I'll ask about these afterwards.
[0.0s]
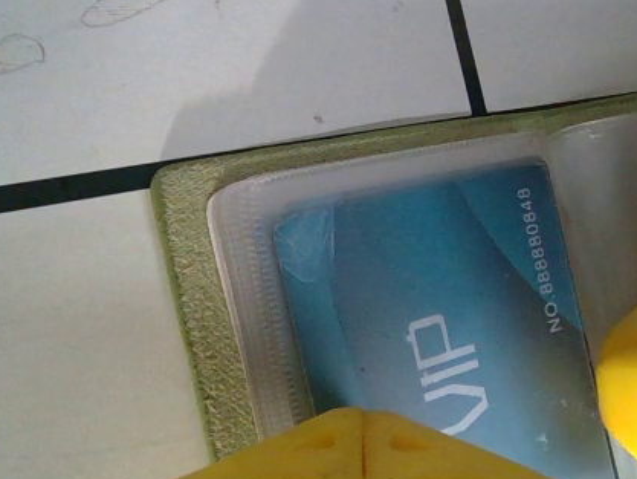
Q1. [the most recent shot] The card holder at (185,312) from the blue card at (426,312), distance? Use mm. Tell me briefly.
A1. Straight line: 39 mm.

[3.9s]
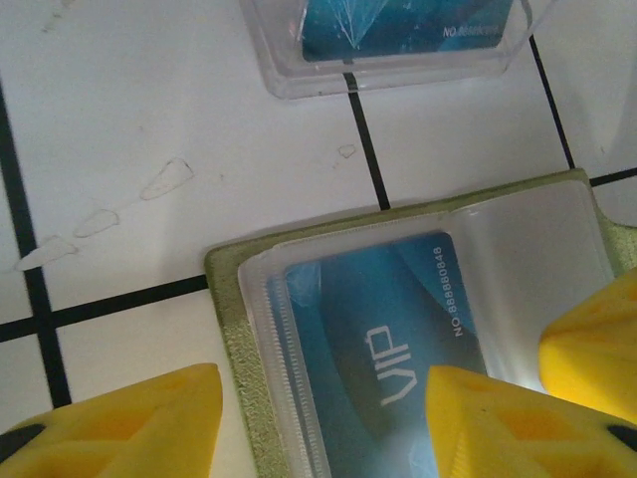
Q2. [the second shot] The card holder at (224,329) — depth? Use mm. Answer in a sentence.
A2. The camera is 104 mm from the card holder at (224,329).

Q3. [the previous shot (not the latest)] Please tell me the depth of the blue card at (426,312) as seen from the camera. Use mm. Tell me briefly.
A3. 101 mm from the camera.

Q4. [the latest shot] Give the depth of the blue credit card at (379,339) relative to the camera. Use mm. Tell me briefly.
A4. 109 mm from the camera.

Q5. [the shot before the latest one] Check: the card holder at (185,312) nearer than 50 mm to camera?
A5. nope

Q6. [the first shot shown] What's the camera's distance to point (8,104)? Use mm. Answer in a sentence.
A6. The depth is 90 mm.

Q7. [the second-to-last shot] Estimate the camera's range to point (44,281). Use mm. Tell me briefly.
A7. 91 mm from the camera.

